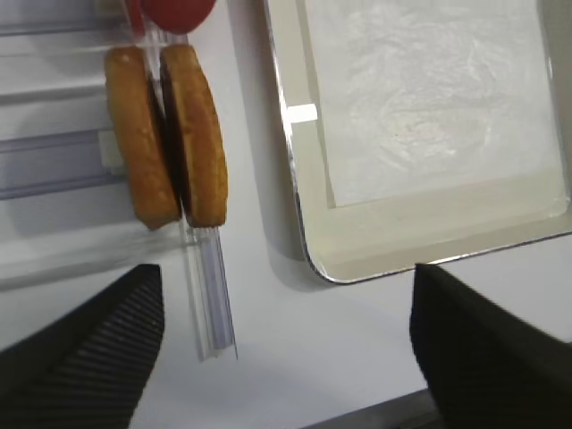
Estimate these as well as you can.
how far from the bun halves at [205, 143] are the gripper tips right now roughly 101 mm
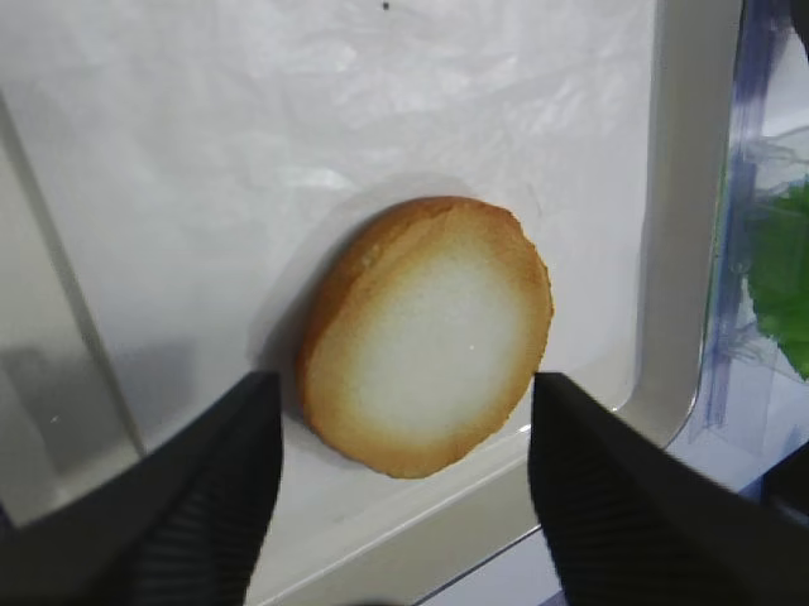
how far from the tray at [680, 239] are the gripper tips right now roughly 179 mm
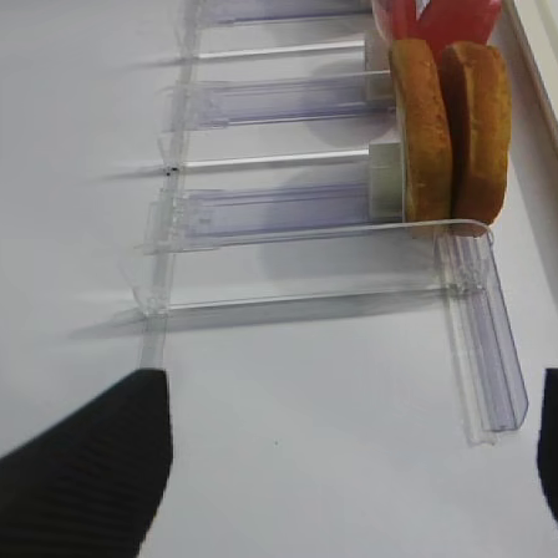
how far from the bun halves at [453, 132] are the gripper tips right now roughly 190 mm
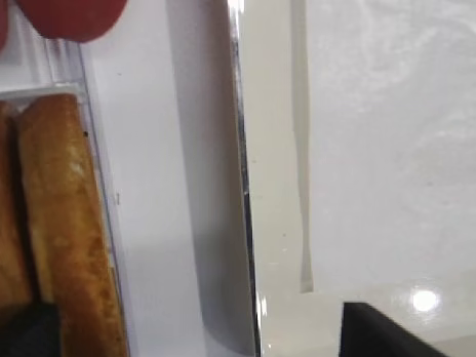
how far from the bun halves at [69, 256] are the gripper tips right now roughly 38 mm
